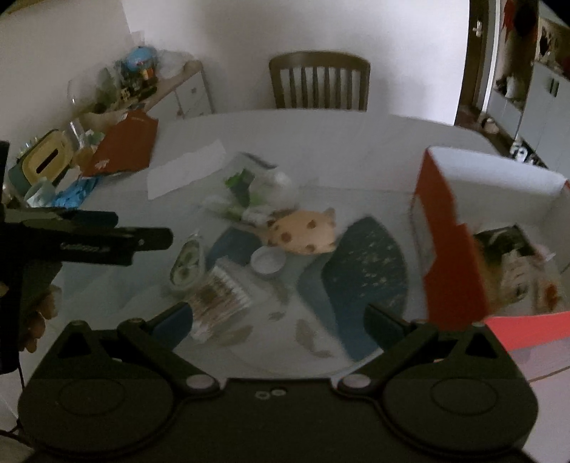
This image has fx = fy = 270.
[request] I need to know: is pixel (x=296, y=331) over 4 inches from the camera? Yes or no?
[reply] Yes
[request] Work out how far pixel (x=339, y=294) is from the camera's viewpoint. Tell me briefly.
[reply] Pixel (x=339, y=294) sits about 11.0 inches away.
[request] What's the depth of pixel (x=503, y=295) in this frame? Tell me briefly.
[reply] Estimated at 8.0 inches.
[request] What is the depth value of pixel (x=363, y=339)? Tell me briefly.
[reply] I'd say 9.6 inches.
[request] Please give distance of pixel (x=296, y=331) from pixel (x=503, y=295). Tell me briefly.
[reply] About 9.1 inches.
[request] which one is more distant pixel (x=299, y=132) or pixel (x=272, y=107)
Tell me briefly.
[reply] It would be pixel (x=272, y=107).
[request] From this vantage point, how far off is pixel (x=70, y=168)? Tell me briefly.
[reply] Around 23.5 inches.
